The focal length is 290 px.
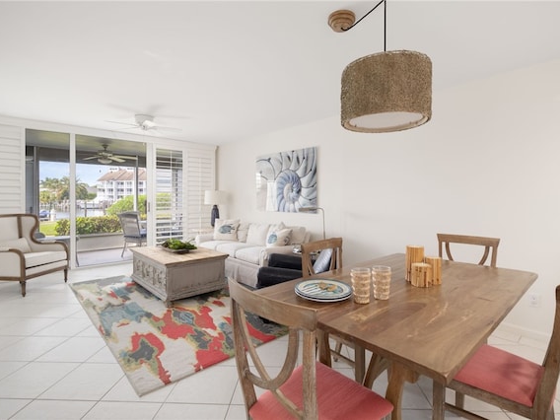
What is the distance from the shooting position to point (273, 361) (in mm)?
2224

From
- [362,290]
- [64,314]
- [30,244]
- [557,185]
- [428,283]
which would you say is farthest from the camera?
[30,244]

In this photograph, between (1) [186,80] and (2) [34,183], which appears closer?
(1) [186,80]

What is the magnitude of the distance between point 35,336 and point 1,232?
224 cm

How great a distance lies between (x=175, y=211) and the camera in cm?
589

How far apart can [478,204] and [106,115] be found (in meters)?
4.77

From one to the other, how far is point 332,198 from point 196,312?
7.80ft

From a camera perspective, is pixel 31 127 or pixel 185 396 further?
pixel 31 127

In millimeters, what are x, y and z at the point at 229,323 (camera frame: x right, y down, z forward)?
(-503, 1124, 2840)

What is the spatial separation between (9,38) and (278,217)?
150 inches

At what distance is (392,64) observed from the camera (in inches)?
50.1

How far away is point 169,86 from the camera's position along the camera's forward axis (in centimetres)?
306

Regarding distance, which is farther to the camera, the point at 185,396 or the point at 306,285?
the point at 185,396

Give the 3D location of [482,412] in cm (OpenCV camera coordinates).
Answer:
(120, 120, 172)

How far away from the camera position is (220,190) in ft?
19.8

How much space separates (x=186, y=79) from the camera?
2.89 m

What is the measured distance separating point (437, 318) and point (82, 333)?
9.63ft

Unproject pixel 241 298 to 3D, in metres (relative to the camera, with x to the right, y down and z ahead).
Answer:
(-0.14, 0.31, 1.01)

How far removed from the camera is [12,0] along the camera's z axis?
5.81ft

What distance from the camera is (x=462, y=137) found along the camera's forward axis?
2974 millimetres

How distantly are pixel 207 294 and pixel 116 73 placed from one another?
263cm

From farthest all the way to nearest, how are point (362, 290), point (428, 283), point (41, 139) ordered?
point (41, 139)
point (428, 283)
point (362, 290)

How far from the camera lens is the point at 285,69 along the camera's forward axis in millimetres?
2706
